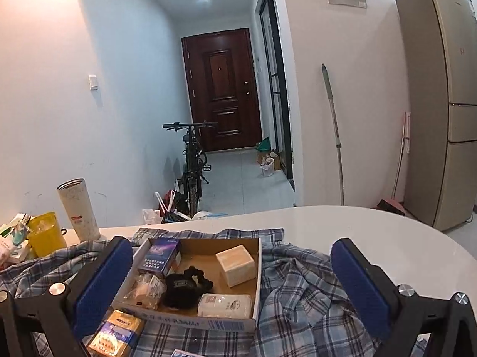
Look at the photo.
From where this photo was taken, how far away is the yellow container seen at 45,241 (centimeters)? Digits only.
44.8

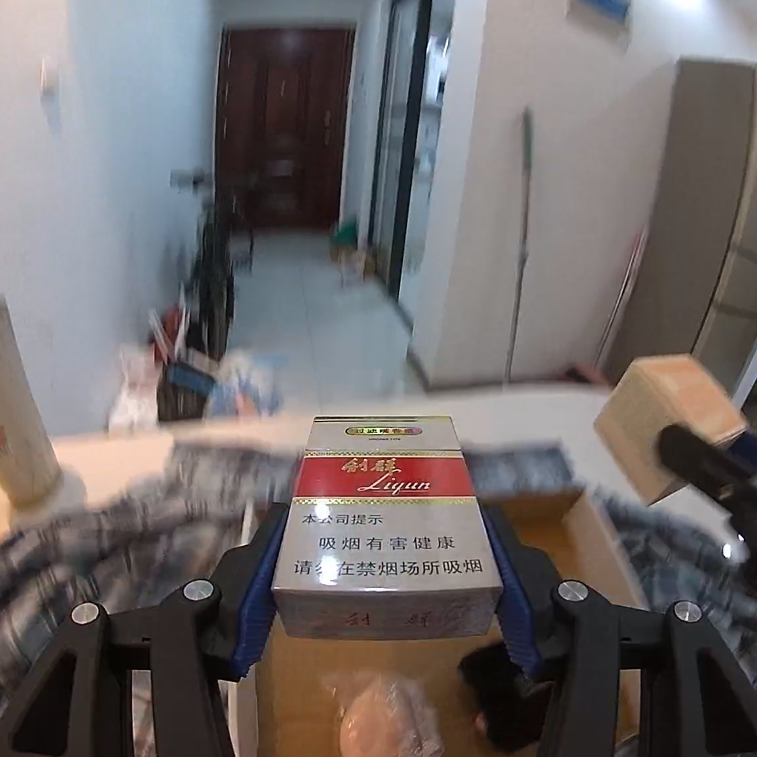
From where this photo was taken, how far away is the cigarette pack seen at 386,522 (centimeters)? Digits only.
10.6

